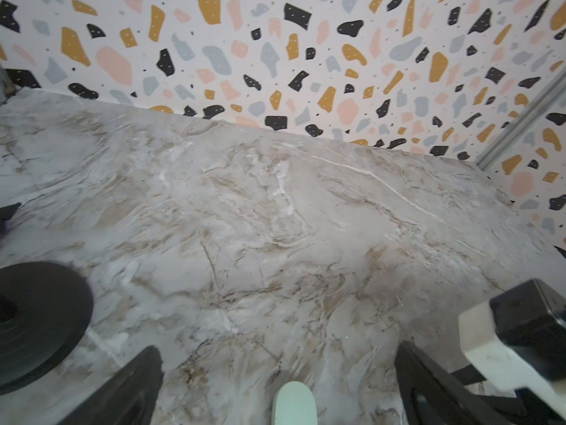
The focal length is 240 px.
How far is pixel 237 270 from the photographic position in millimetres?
314

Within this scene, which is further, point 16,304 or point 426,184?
point 426,184

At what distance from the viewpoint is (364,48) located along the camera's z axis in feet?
1.670

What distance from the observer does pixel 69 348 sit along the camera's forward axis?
211mm

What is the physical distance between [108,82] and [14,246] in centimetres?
35.2

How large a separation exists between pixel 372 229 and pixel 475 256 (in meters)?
0.215

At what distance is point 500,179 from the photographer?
741 mm

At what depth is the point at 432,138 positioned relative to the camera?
698 millimetres

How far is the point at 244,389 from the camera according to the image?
0.232 m

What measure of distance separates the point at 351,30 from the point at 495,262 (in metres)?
0.507

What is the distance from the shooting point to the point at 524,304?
0.117 m

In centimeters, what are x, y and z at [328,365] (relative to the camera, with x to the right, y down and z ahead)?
(5.2, 16.5, 26.7)

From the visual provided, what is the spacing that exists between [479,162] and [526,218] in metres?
0.196

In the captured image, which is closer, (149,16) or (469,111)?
(149,16)

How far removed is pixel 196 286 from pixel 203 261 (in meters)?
0.034

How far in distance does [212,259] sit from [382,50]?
52.2 centimetres

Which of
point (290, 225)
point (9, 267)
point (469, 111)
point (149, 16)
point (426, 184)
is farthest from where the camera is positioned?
point (469, 111)

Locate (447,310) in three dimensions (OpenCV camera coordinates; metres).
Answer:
(0.251, 0.141, 0.362)

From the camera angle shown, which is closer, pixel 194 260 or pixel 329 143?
pixel 194 260

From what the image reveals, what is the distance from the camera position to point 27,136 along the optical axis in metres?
0.366

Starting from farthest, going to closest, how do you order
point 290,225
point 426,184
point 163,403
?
point 426,184, point 290,225, point 163,403

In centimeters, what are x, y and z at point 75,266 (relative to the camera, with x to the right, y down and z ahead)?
(-24.0, 5.8, 26.4)

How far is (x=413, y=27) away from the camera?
0.496 m
